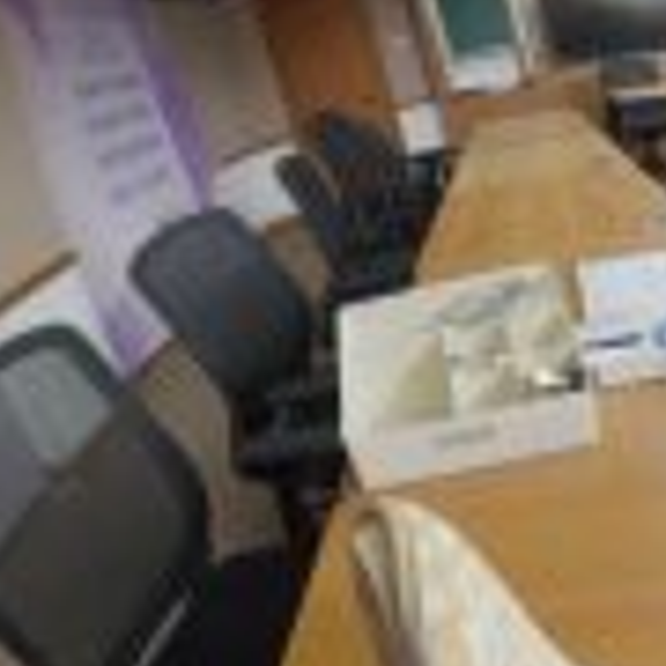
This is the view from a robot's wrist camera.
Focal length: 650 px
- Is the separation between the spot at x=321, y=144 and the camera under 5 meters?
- yes
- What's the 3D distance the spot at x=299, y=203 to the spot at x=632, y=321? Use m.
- 1.35 meters
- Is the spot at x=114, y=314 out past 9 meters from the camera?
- no
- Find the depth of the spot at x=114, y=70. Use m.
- 3.74 meters
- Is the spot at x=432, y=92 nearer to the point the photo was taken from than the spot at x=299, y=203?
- no
